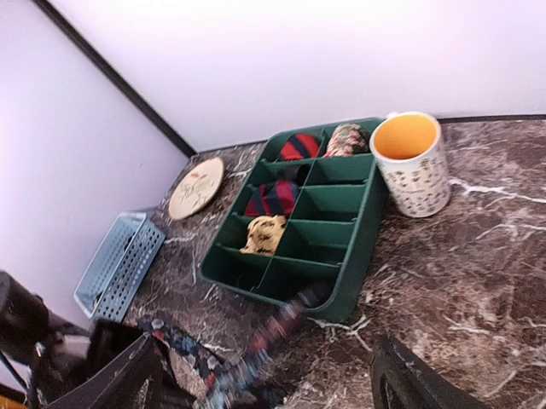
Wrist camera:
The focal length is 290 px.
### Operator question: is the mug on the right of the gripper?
Yes.

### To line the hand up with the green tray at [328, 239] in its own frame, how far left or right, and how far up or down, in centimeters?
Right: 8.9 centimeters, down: 13.2 centimeters.

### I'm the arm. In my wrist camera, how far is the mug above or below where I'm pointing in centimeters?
Up: 0.8 centimeters.

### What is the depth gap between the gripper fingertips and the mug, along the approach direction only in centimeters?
29.3 centimeters.

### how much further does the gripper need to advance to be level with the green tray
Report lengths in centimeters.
28.6 centimeters.

